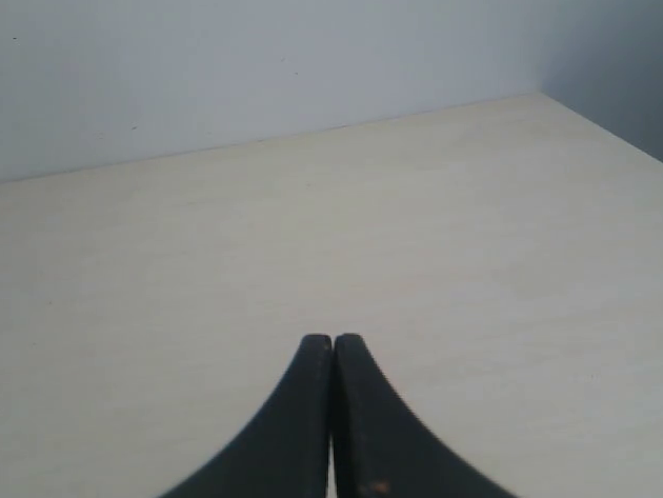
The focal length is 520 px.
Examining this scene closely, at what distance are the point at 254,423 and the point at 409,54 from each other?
609 millimetres

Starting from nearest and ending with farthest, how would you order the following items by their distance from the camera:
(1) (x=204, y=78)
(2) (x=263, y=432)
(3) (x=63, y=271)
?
(2) (x=263, y=432) → (3) (x=63, y=271) → (1) (x=204, y=78)

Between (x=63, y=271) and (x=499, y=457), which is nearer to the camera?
(x=499, y=457)

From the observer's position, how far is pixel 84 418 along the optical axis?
32.8 centimetres

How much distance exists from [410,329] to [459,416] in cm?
7.4

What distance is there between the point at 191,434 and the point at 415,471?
0.273 m

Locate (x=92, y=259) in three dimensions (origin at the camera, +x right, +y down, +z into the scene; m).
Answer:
(-0.214, 0.009, 0.468)

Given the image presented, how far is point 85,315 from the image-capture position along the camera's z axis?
0.406 metres

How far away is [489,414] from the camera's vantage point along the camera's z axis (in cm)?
30.4

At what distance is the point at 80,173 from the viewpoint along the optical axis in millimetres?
615

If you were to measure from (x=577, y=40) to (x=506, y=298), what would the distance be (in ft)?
1.468

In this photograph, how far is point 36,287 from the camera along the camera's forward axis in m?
0.439

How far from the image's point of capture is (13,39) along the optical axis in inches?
20.66

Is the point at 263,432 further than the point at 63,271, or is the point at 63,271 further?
the point at 63,271

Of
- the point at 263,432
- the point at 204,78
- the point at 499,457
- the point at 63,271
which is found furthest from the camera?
the point at 204,78

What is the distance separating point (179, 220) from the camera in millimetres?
509

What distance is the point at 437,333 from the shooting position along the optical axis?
14.11 inches

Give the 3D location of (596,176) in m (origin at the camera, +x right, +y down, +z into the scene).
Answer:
(0.260, -0.072, 0.513)

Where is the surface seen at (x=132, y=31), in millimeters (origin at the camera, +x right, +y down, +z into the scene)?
(-210, -230, 542)

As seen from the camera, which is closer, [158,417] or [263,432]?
[263,432]

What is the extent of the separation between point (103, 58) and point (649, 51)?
68.0 centimetres

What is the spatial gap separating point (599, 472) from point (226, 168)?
18.13 inches

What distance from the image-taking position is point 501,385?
0.319 m
